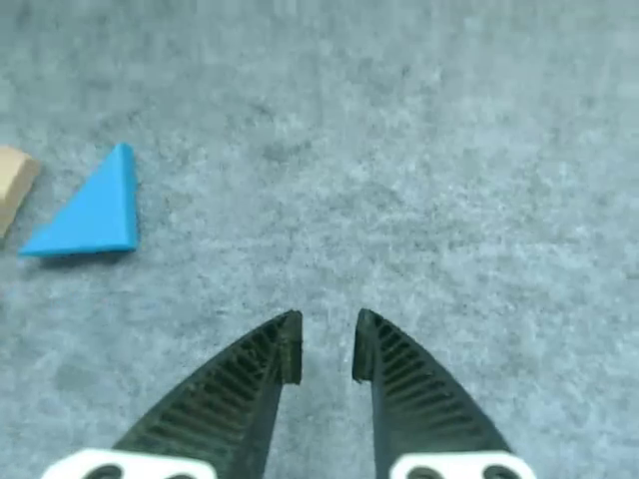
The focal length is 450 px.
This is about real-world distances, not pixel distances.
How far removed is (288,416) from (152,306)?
0.055m

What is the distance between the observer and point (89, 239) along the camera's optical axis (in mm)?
136

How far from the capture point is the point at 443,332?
5.62 inches

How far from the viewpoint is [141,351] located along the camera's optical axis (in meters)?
0.142

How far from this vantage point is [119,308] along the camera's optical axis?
14.3cm

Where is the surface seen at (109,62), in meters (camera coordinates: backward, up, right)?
(-0.149, 0.059, -0.073)

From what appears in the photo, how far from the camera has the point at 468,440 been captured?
8.0 cm

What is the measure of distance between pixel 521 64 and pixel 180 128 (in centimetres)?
11.4

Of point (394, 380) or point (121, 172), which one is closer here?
point (394, 380)

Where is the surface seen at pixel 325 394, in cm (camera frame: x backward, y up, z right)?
(-14.1, -4.9, -0.2)

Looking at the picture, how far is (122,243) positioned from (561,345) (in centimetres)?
13.9

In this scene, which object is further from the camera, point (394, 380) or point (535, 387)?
point (535, 387)

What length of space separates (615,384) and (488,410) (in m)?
0.040

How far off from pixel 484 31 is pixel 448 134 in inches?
1.45

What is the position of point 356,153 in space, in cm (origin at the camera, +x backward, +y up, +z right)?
(-14.6, 2.8, 0.8)

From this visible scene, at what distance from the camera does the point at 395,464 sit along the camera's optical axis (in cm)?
7.6

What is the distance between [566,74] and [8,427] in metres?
0.213

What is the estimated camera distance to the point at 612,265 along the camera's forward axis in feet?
0.471

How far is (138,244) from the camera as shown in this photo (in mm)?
144

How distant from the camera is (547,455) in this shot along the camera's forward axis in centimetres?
13.9

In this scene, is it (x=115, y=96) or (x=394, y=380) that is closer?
(x=394, y=380)
